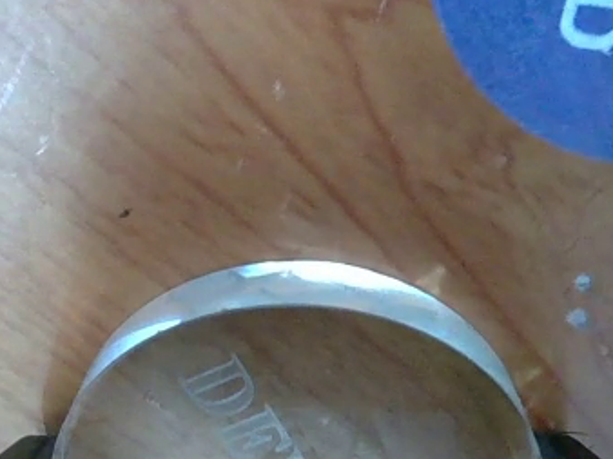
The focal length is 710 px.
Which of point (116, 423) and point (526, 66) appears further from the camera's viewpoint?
point (116, 423)

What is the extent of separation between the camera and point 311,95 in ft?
0.25

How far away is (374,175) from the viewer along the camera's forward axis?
79mm

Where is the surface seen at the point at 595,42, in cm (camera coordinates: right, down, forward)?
(2.6, -1.7, 6.5)

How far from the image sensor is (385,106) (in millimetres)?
76

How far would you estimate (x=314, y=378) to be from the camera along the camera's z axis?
8.4cm

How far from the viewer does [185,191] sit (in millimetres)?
80

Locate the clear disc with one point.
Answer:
[296, 449]

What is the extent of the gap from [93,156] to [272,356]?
30 millimetres

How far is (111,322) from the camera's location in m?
0.09

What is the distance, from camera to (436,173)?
0.259ft

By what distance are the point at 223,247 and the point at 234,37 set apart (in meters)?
0.02

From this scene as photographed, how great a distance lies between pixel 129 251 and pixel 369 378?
32mm

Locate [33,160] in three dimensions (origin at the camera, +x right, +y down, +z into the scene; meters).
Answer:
(-0.031, -0.008, 0.079)

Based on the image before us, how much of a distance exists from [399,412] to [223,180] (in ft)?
0.11

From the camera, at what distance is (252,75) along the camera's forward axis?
0.07 meters
